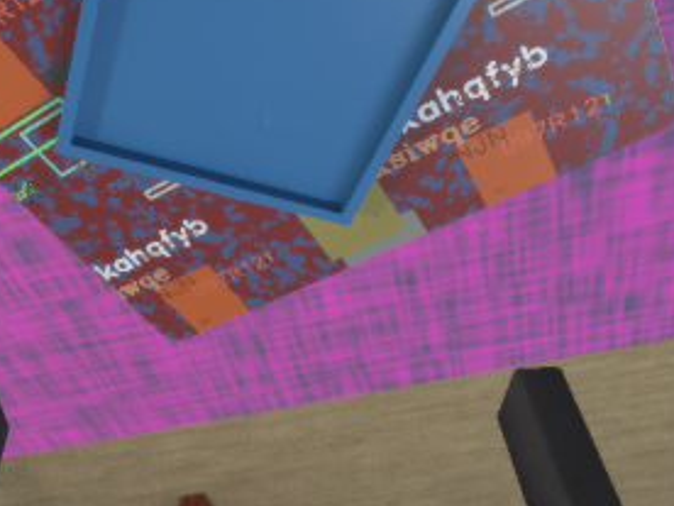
Which is closer to the hand's fingertips, the tray at (260, 15) or the spot at (587, 103)?
Answer:
The tray at (260, 15)
